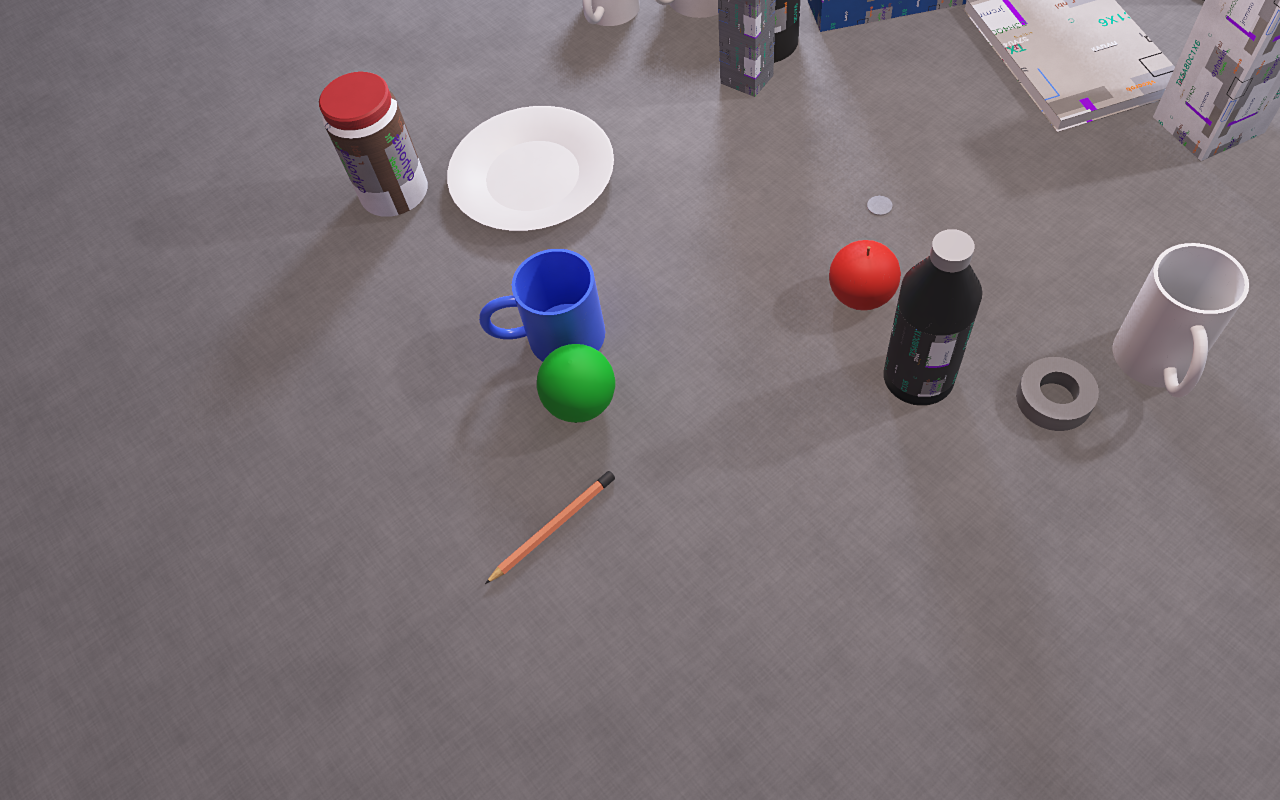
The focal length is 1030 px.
<question>Based on this photo, what's the distance between the mug at (1176, 327) and the ball at (575, 383) (centimetres)? Answer in a sentence.</question>
<answer>The mug at (1176, 327) and the ball at (575, 383) sit about 48.1 cm from each other.</answer>
<question>What's the distance to the mug at (1176, 327) from the camera position (centimetres)? Answer in a sentence.</question>
<answer>Relative to the camera, the mug at (1176, 327) sits at a depth of 81.1 cm.</answer>
<question>please estimate depth for the plate at (530, 168)
(in centimetres) Answer in a sentence.</question>
<answer>As far as I can tell, the plate at (530, 168) is 107.2 cm from the camera.</answer>
<question>Which sits closer to the camera, the surface at (1080, 45) or the pencil at (552, 525), in this frame? Answer in a sentence.</question>
<answer>In this photo, of the surface at (1080, 45) and the pencil at (552, 525), the one closer to the camera is the pencil at (552, 525).</answer>
<question>From where this photo was taken, how far away is the surface at (796, 38) (centimetres)? Answer in a sentence.</question>
<answer>The image puts the surface at (796, 38) at a depth of 112.3 cm.</answer>
<question>distance camera the ball at (575, 383)
(in centimetres) Answer in a sentence.</question>
<answer>From the lens, the ball at (575, 383) is about 85.9 cm away.</answer>
